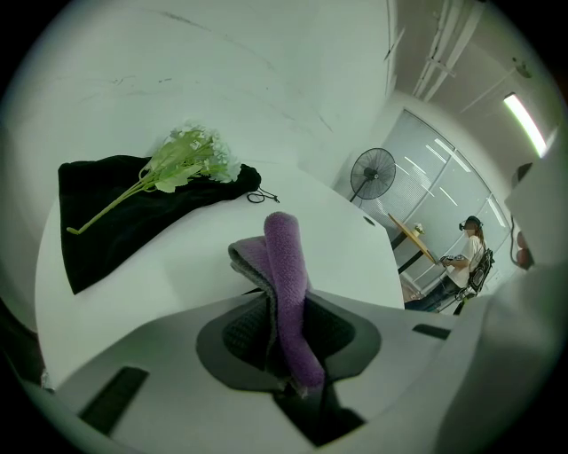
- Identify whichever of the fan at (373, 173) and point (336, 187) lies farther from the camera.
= point (336, 187)
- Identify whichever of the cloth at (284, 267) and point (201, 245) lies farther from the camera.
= point (201, 245)
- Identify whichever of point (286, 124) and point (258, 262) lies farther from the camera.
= point (286, 124)
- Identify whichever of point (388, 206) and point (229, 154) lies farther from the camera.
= point (388, 206)
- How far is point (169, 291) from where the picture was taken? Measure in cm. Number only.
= 8.9
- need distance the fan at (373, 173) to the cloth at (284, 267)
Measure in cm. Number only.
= 213.4
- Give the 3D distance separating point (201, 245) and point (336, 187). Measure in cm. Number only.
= 236.6
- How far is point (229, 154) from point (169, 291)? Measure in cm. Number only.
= 21.1
